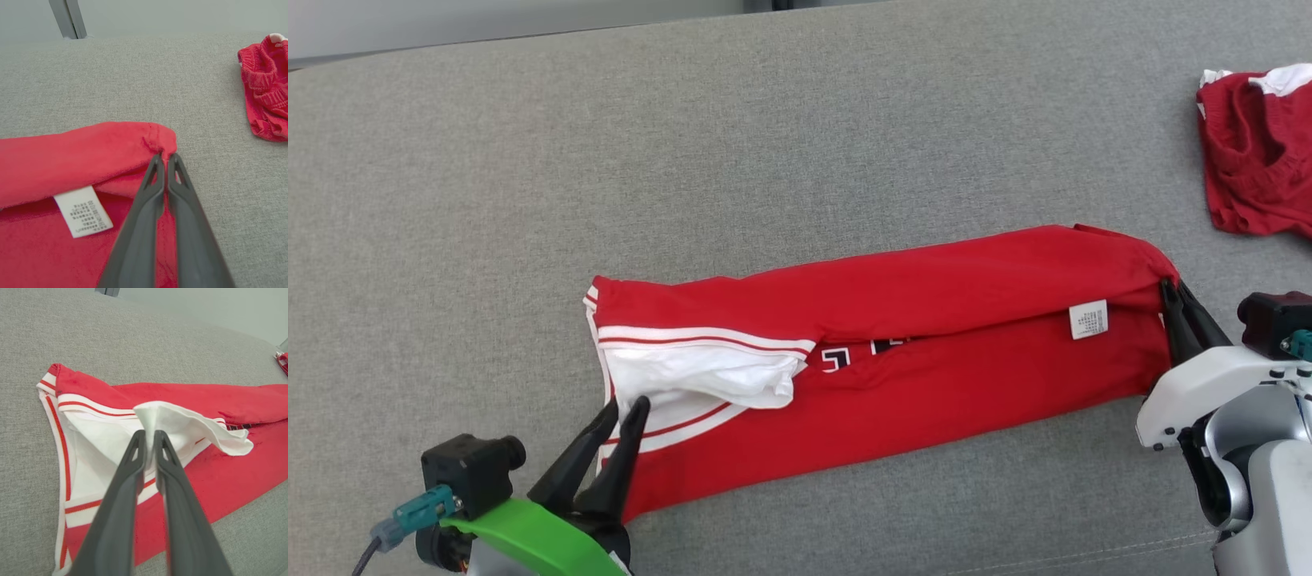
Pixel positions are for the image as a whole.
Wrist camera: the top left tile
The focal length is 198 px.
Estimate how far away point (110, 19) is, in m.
0.567
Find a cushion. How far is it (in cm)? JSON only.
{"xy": [62, 80], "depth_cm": 24.6}
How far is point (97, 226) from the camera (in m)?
0.115
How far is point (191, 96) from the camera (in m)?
0.227
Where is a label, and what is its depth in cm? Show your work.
Location: (82, 211)
Opposite edges: (73, 191), (94, 233)
Apparent span = √((94 - 73)² + (233 - 191)²) = 47 px
Physical span ≈ 2.8 cm
Depth = focal length · physical span / apparent span = 198 · 2.8 / 47 = 11.8 cm
